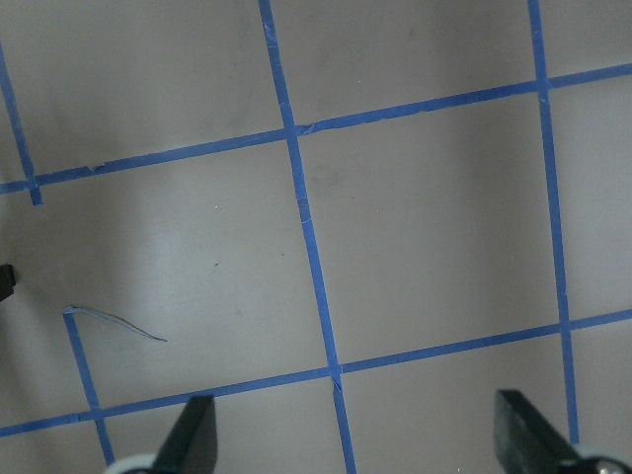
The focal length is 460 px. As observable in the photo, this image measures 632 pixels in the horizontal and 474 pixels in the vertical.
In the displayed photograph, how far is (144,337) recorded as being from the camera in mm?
456

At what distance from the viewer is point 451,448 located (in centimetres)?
48.9

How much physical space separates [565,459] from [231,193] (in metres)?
0.368

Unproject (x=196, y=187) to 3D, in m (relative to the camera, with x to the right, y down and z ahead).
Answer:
(-0.115, -0.047, 0.433)

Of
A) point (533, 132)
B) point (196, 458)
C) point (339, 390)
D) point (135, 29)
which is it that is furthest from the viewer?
point (339, 390)

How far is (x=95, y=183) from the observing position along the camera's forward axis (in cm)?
42.9

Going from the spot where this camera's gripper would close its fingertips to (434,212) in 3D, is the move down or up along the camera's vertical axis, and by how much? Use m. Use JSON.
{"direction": "up", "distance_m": 0.081}

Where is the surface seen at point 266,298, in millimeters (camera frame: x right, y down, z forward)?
(-51, 61, 454)

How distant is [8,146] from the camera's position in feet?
1.380

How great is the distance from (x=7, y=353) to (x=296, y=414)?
296 millimetres

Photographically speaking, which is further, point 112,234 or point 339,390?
point 339,390

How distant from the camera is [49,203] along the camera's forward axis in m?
0.431

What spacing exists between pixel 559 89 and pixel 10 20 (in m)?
0.501

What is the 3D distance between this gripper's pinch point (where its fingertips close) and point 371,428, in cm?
35.4

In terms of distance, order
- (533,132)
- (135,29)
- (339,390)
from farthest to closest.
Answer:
(339,390) > (533,132) > (135,29)

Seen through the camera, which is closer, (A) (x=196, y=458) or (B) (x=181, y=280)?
(A) (x=196, y=458)

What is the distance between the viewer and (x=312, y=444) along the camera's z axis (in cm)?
48.3

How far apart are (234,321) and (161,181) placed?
0.501 feet

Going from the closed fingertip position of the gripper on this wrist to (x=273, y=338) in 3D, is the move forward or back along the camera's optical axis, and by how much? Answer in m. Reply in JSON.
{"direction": "forward", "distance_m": 0.301}

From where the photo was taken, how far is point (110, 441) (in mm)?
474

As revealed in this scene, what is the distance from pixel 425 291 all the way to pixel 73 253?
34.4 cm

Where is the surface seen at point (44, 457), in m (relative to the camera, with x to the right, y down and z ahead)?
(-0.285, 0.230, 0.475)

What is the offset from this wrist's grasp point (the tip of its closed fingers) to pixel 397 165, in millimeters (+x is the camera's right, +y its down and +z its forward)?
(64, -126, 276)

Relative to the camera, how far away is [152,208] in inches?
17.13

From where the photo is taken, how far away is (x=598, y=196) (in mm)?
447

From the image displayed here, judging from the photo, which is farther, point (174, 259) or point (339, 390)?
point (339, 390)

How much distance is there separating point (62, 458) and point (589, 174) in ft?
1.983
